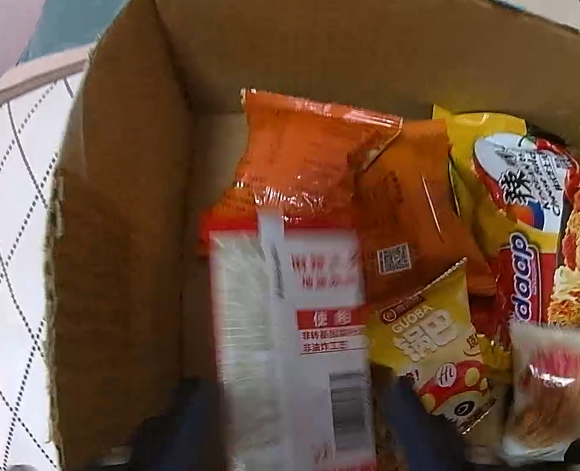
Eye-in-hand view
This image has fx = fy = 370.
**Question:** Determine whether the spot at pixel (475, 260) is located at a distance greater than 40 centimetres from the camera. Yes or no?
**Answer:** No.

**Question:** Determine whether the spot at pixel (247, 71) is located at a distance greater than 41 centimetres from the camera. Yes or no?
**Answer:** No.

**Question:** Determine whether the spot at pixel (81, 412) is located at a distance greater than 5.9 centimetres from the camera. Yes or no?
**Answer:** Yes.

**Question:** Determine whether the spot at pixel (179, 73) is located at a distance greater than 30 centimetres from the camera. Yes or no?
**Answer:** No.

**Question:** Determine whether the spot at pixel (425, 335) is located at a distance greater than 30 centimetres from the camera. Yes or no?
**Answer:** No.

**Question:** Determine whether the spot at pixel (109, 386) is located at a distance greater than 20 centimetres from the camera. Yes or no?
**Answer:** No.

**Question:** How far would I have to move to get from the spot at pixel (133, 450) to the spot at pixel (109, 386) in a straight line in centimetres? No need to be exact.
**Answer:** 5 centimetres.

